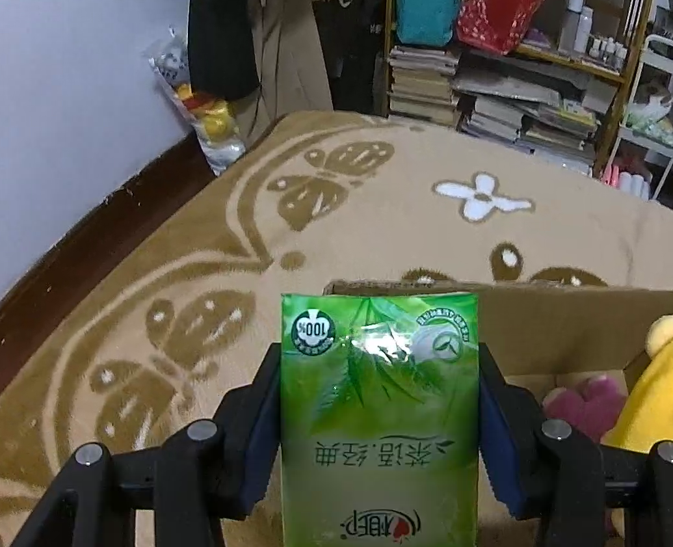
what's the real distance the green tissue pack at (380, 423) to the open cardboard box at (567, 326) Just about 7.1 inches.
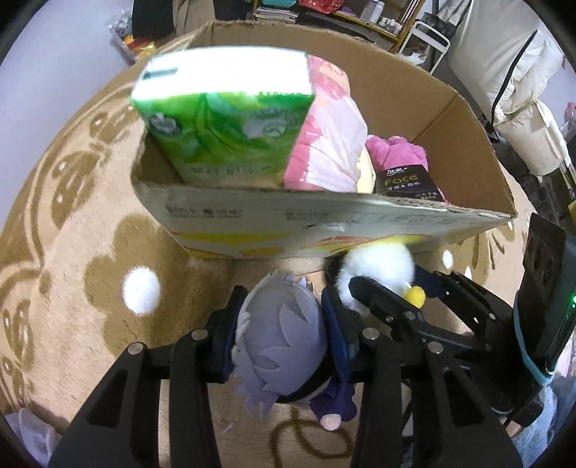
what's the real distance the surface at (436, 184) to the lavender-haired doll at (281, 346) Just about 9.0 inches.
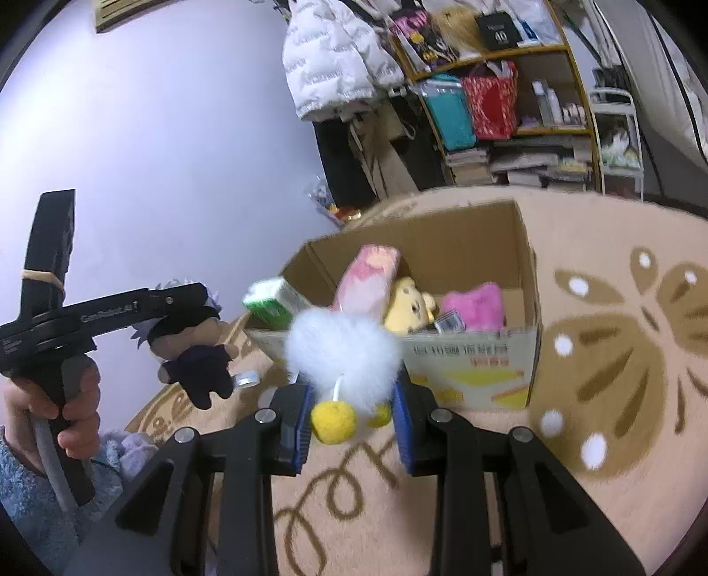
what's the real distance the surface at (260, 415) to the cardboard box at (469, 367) Just about 5.1 inches.
